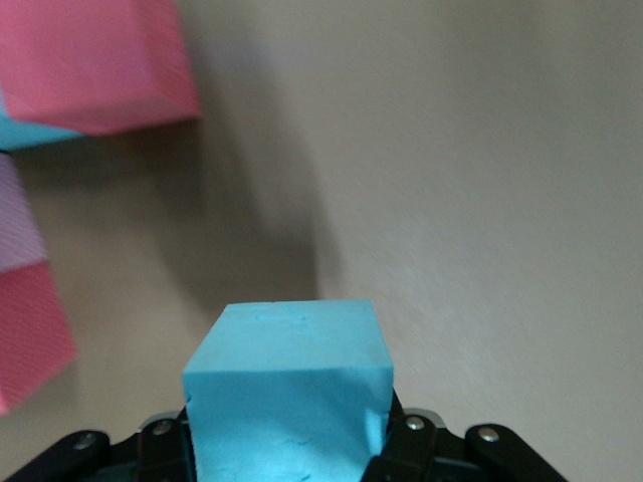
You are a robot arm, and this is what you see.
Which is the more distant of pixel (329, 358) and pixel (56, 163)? pixel (56, 163)
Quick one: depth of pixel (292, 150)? around 21.0 centimetres
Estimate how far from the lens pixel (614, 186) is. around 22.1 centimetres
